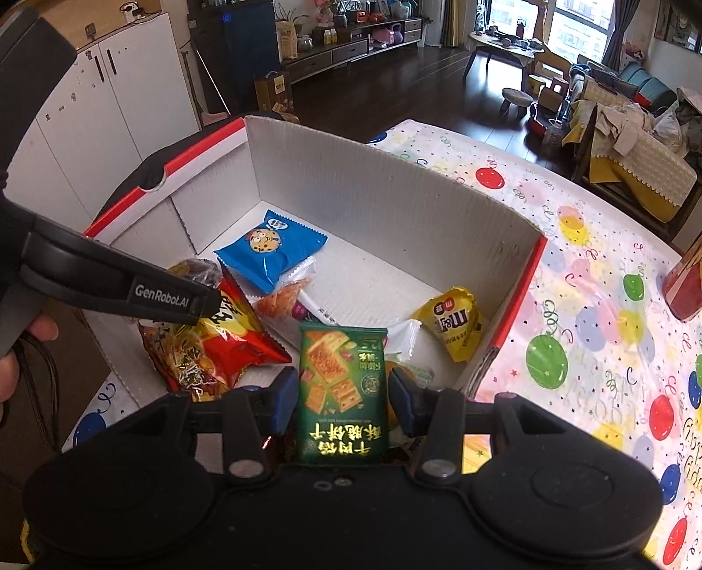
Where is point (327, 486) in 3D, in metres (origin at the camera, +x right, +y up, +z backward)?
(-0.003, -0.034, -0.053)

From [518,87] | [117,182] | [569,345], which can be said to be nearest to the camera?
[569,345]

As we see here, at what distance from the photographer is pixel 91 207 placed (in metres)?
1.260

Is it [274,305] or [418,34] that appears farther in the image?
[418,34]

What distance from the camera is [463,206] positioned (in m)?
0.203

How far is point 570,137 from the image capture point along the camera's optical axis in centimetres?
135.7

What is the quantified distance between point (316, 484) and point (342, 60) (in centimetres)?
299.2

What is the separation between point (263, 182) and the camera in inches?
12.68

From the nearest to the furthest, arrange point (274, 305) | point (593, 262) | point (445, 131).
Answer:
point (274, 305) < point (593, 262) < point (445, 131)

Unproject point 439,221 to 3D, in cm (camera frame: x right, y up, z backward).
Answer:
(6.9, 5.6, -22.5)

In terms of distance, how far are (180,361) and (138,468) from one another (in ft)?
0.494

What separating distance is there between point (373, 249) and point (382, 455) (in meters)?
0.197

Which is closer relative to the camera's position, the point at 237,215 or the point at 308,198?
the point at 308,198

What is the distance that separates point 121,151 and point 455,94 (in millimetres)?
2475

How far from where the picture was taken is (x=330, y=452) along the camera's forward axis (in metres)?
0.130

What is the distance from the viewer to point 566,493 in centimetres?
4.1

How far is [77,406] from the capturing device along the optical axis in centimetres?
89.9

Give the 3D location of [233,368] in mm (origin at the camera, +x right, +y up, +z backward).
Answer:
(-73, -46, -205)

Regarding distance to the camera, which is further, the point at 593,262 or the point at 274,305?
the point at 593,262

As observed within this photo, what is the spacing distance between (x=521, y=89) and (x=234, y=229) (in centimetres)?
328.5

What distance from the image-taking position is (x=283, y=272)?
0.905 ft

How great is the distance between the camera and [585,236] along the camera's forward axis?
31.7 cm

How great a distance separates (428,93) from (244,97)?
4.770 feet
